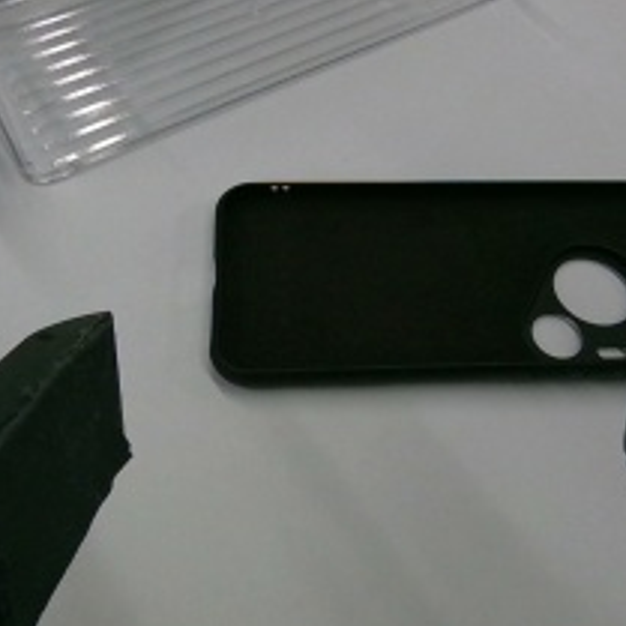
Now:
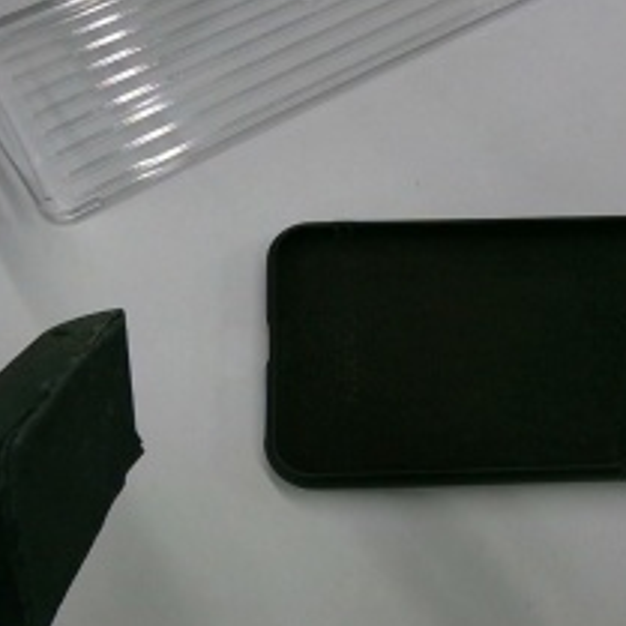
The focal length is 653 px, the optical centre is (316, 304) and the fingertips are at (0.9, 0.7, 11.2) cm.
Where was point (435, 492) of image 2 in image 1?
[352, 389]
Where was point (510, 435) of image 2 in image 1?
[415, 346]
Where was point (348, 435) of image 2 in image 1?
[280, 346]
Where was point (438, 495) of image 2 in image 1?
[355, 391]
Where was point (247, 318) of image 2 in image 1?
[197, 258]
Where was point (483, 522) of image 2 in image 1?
[392, 413]
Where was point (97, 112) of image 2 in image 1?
[72, 97]
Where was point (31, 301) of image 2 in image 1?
[15, 249]
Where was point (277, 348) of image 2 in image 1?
[222, 280]
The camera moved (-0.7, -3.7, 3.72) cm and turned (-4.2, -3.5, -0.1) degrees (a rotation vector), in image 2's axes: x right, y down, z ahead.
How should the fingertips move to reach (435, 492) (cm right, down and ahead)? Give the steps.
In image 1: (352, 389)
Lens distortion: small
Corrected for the turn = (352, 389) rotated by (4.2, 3.5, 0.1) degrees = (392, 341)
Parallax in y = 341 - 492 = -151 px
Pixels from centre = 341 - 304 = 37 px
Depth = (focal length * move down - pixels from centre * move ahead) / parallax = (653 * (-3.7) - 37 * 3.72) / (-151) = (-2416.1 - 137.64) / (-151) = -2553.74 / (-151) = 16.9 cm
Right of the camera = (x - centre x) * depth / focal length = (435 - 316) * 16.9 / 653 = 3.1 cm
Down from the camera = (y - centre y) * depth / focal length = (492 - 304) * 16.9 / 653 = 4.9 cm
From the fingertips = (right, down, depth) - fingertips = (3.1, 4.9, 16.9) - (0.9, 0.7, 11.2) = (2.2, 4.2, 5.7) cm
If I closed now, would that point be between the fingertips? no
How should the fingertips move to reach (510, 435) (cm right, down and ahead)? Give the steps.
In image 1: (415, 346)
Lens distortion: small
Corrected for the turn = (415, 346) rotated by (4.2, 3.5, 0.1) degrees = (456, 298)
Parallax in y = 298 - 435 = -137 px
Pixels from centre = 298 - 304 = -6 px
Depth = (focal length * move down - pixels from centre * move ahead) / parallax = (653 * (-3.7) - (-6) * 3.72) / (-137) = (-2416.1 - (-22.32)) / (-137) = -2393.78 / (-137) = 17.5 cm
Right of the camera = (x - centre x) * depth / focal length = (510 - 316) * 17.5 / 653 = 5.2 cm
Down from the camera = (y - centre y) * depth / focal length = (435 - 304) * 17.5 / 653 = 3.5 cm
From the fingertips = (right, down, depth) - fingertips = (5.2, 3.5, 17.5) - (0.9, 0.7, 11.2) = (4.3, 2.8, 6.3) cm
If I closed now, would that point be between the fingertips? no
